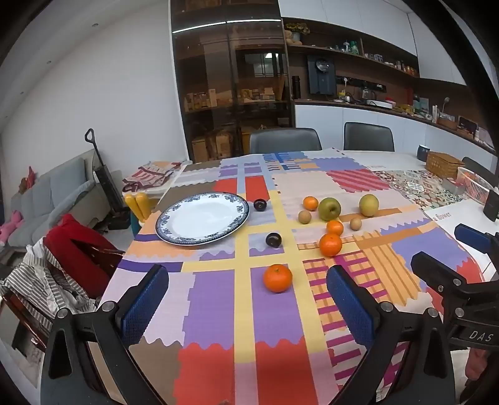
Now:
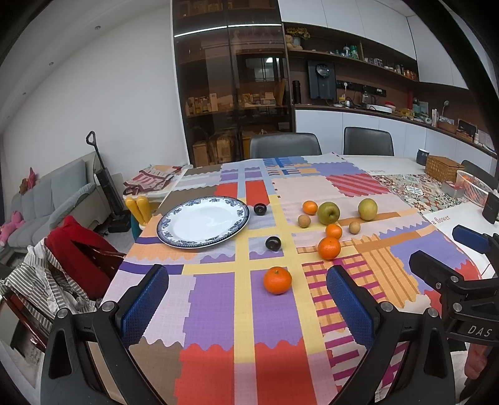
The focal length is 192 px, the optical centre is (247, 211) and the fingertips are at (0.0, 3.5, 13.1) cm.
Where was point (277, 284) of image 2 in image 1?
[278, 282]
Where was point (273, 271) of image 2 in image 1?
[273, 269]
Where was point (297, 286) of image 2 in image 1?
[298, 284]
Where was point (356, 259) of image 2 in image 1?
[357, 256]
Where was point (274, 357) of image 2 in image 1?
[275, 356]
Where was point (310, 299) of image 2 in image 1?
[311, 296]
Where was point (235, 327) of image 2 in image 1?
[236, 326]
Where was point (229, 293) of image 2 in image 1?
[229, 291]
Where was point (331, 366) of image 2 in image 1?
[332, 365]
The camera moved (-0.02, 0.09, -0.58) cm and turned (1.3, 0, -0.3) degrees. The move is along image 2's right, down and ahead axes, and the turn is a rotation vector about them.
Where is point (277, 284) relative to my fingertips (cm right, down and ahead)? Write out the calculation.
Same point in image 1: (278, 282)
Lens distortion: small
Without the rotation = (278, 282) rotated by (-1.3, 0, 0.3) degrees = (278, 287)
Disparity in y = 287 − 284 = 3 px, too small to triangulate
Depth by eye ≈ 24.8 cm
Right of the camera ≈ 4.2 cm
Down from the camera ≈ 10.0 cm
From the fingertips = (right, down, depth) − fingertips = (4.2, 10.0, 24.8) − (0.0, 3.5, 13.1) = (4.2, 6.5, 11.7) cm
Would closing now pinch that exact spot? no
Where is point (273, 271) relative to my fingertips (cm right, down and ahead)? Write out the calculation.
Same point in image 1: (273, 269)
Lens distortion: small
Without the rotation = (273, 269) rotated by (-1.3, 0, 0.3) degrees = (273, 274)
Disparity in y = 274 − 271 = 3 px, too small to triangulate
Depth by eye ≈ 25.9 cm
Right of the camera ≈ 3.7 cm
Down from the camera ≈ 8.4 cm
From the fingertips = (right, down, depth) − fingertips = (3.7, 8.4, 25.9) − (0.0, 3.5, 13.1) = (3.7, 4.9, 12.8) cm
Would closing now pinch that exact spot? no
